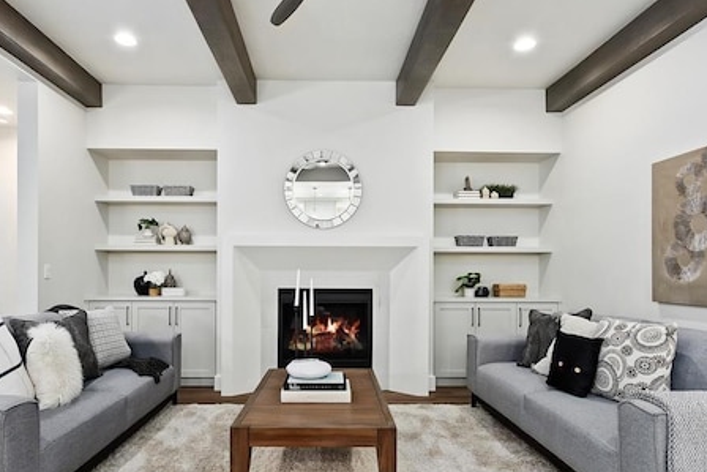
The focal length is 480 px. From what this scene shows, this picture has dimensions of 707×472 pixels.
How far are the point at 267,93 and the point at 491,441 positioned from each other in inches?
131

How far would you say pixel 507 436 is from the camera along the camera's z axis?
313 centimetres

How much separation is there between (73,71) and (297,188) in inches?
79.8

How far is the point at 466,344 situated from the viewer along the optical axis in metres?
4.22

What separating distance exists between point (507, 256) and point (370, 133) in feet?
6.24

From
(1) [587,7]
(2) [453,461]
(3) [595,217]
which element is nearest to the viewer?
(2) [453,461]

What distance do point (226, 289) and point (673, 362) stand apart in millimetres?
3213

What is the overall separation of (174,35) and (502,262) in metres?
3.61

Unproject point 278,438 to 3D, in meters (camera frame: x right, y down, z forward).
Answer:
(-0.33, 0.88, 2.01)

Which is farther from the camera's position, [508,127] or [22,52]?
[508,127]

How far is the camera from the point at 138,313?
428 cm

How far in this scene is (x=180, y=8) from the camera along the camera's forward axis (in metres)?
3.10

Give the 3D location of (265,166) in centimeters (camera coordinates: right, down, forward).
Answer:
(-80, -61, 433)

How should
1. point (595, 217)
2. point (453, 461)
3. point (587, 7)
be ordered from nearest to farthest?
point (453, 461), point (587, 7), point (595, 217)

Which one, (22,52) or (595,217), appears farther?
(595,217)

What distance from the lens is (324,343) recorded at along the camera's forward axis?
15.1 ft

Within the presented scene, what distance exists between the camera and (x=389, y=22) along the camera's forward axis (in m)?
3.37

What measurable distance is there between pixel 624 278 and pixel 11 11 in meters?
4.55

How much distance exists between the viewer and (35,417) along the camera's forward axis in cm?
181

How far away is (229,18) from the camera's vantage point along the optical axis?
305 cm

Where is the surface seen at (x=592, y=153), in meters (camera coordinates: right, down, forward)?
(1.96, -0.66, 4.18)

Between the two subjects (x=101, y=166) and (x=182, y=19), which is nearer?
(x=182, y=19)

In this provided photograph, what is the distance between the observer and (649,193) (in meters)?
3.45
